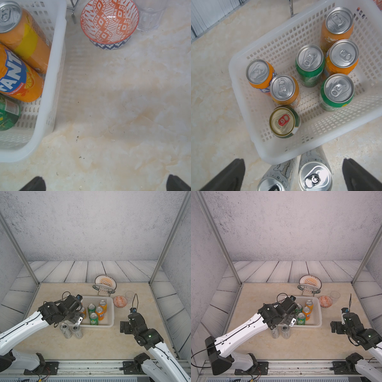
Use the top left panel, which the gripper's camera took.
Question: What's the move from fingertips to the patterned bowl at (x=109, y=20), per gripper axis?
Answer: right by 0.1 inches; up by 4.5 inches; forward by 11.2 inches

